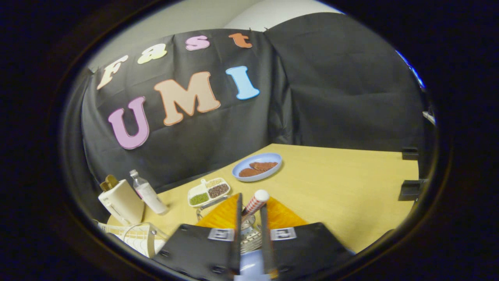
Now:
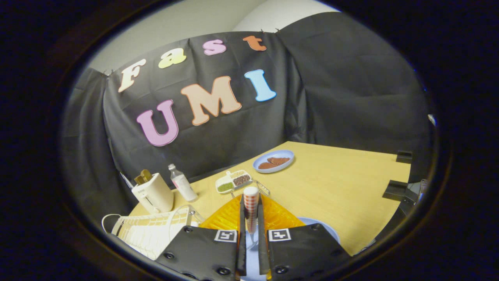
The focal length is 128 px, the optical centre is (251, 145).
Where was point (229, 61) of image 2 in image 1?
[211, 56]
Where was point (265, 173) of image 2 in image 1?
[247, 181]
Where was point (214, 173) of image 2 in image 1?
[188, 180]
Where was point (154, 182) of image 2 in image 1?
[117, 190]
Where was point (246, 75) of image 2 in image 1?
[228, 71]
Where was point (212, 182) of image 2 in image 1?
[185, 192]
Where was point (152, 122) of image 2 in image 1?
[122, 121]
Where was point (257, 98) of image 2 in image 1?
[238, 96]
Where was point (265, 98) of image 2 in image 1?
[247, 97]
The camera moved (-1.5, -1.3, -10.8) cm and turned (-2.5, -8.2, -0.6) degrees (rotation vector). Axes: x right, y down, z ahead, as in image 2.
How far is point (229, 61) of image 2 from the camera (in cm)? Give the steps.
Same point in image 1: (211, 56)
Lens distortion: too large to triangulate
Depth ≈ 76.9 cm
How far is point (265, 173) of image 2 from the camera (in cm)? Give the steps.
Same point in image 1: (247, 181)
Lens distortion: too large to triangulate
Depth ≈ 54.8 cm
